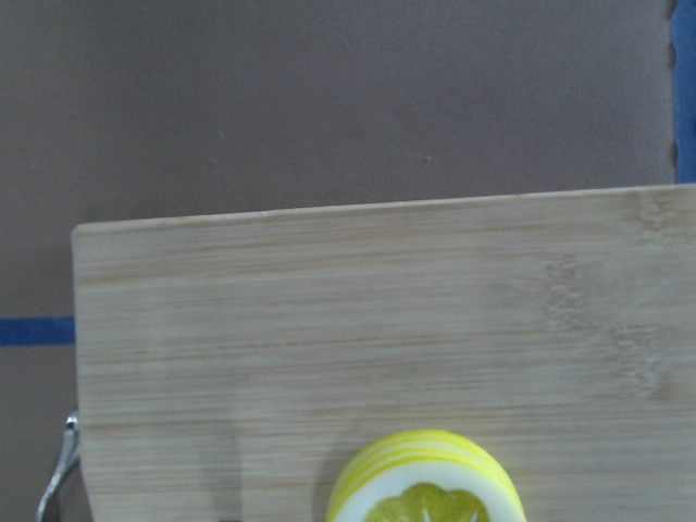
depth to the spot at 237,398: 16.3 centimeters
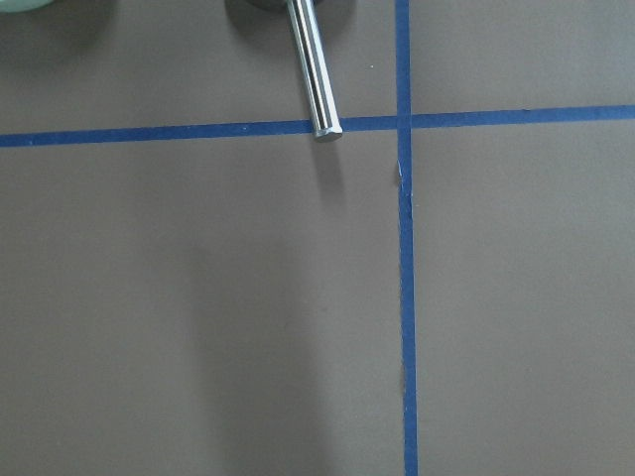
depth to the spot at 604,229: 33.2 centimeters
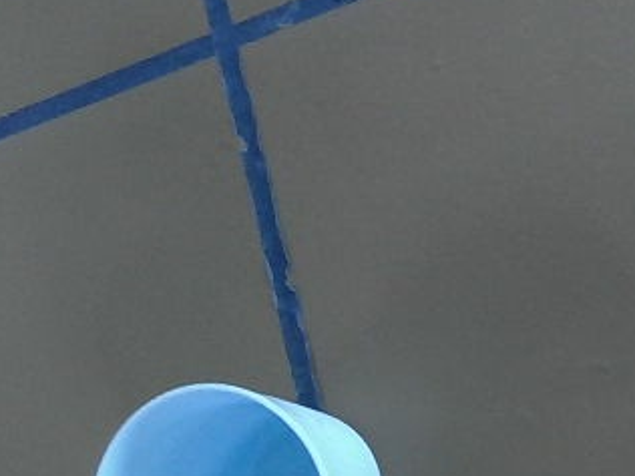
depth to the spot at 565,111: 33.0 centimeters
